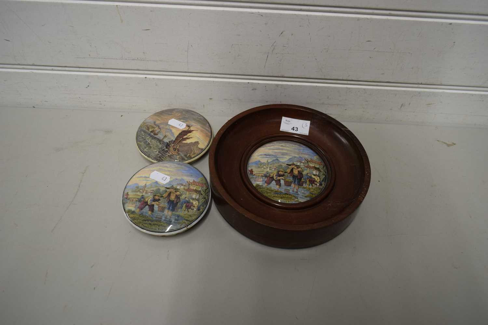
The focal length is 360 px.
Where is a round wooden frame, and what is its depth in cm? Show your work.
Pixel: (287, 215)
Endpoints: (208, 162), (366, 192)
Apparent size = √((366 - 208)² + (192 - 162)²) = 161 px
True size ≈ 18.8 cm
Distance from the camera = focal length × true size / apparent size = 360 × 18.8 / 161 = 42.0 cm
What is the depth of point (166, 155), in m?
0.462
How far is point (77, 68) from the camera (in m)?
0.495
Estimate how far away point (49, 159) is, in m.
0.474
